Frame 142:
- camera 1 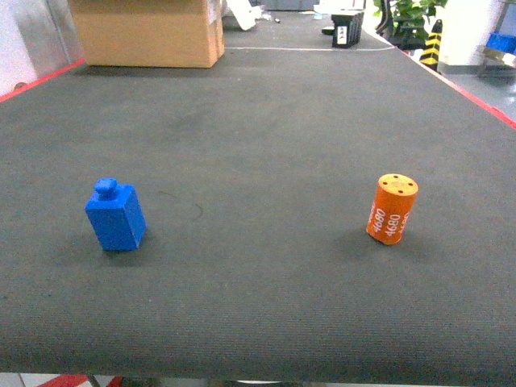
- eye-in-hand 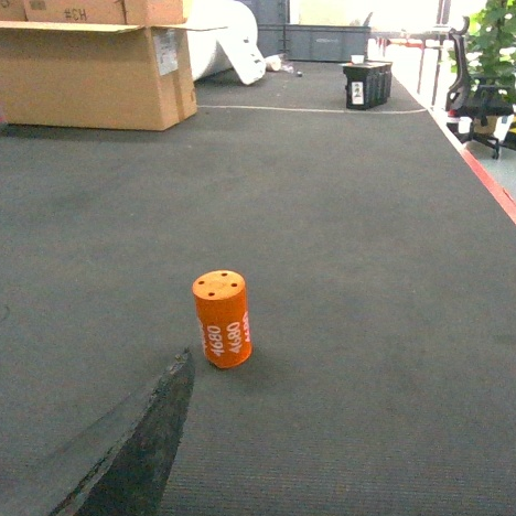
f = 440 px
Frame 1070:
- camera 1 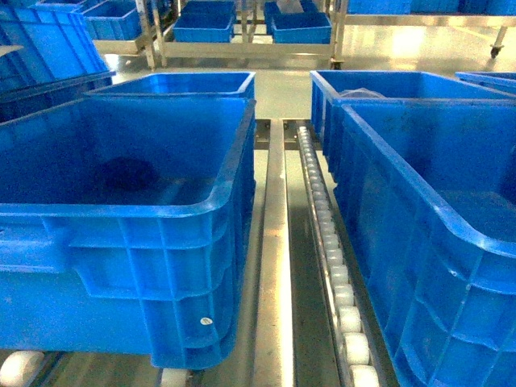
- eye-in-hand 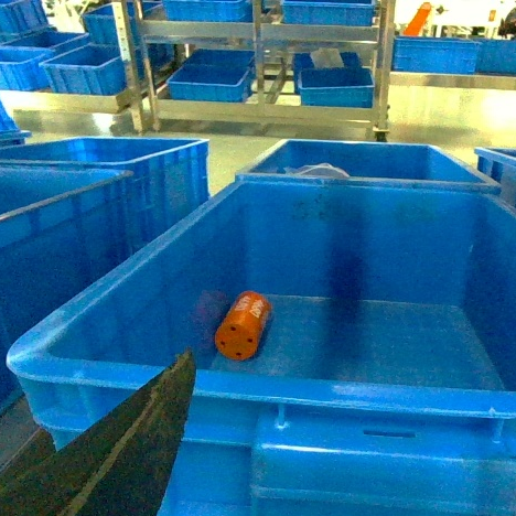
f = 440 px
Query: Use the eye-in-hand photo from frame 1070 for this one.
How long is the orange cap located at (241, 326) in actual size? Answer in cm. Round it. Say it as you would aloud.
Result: eight centimetres
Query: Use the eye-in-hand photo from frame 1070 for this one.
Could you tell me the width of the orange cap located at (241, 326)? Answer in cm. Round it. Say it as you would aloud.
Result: four centimetres
